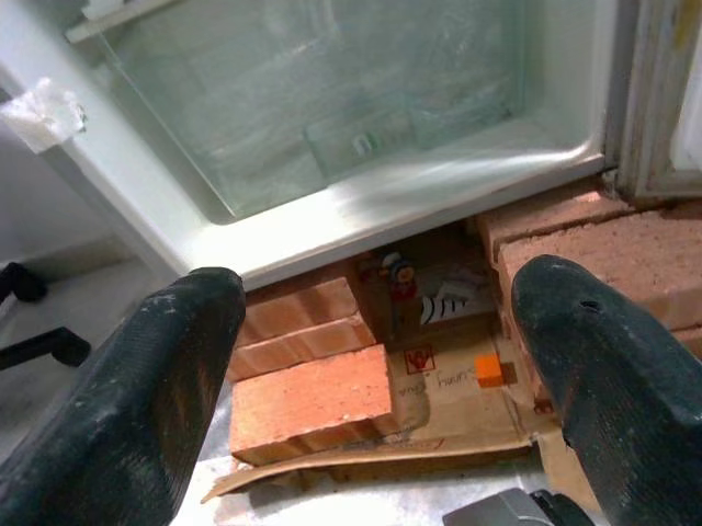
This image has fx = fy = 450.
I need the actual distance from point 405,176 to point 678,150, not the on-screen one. around 8.8 in
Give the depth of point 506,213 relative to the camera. around 17.2 in
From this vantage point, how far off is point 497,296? around 20.5 in
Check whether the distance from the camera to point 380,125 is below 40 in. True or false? true
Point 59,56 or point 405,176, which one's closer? point 59,56
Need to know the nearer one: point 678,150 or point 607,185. point 678,150
